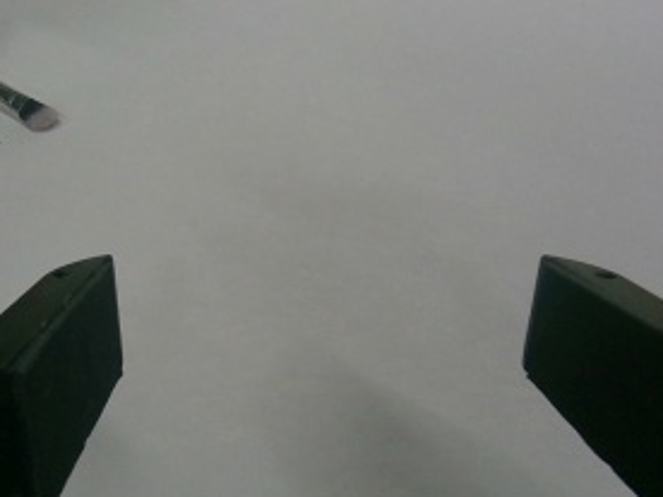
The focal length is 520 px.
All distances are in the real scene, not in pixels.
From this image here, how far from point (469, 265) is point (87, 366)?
11.8cm

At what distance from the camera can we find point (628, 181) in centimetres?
18.9

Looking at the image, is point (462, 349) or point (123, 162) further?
point (123, 162)

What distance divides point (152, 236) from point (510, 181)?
121mm

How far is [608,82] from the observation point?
221mm

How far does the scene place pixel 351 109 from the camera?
0.665 feet

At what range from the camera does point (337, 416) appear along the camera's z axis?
13.3cm

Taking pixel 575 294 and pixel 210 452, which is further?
pixel 210 452

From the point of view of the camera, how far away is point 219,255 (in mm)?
159

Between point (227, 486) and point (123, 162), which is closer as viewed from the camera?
point (227, 486)

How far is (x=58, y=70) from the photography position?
0.207 meters

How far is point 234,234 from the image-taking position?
6.46 inches

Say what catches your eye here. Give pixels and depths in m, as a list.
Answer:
- brush (6, 92): 0.193 m

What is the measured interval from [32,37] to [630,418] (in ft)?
0.836

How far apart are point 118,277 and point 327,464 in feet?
0.265

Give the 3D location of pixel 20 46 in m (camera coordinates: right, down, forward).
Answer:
(-0.136, -0.089, 0.216)

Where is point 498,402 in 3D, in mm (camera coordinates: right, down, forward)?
(43, 40, 139)

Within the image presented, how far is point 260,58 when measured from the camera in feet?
0.716
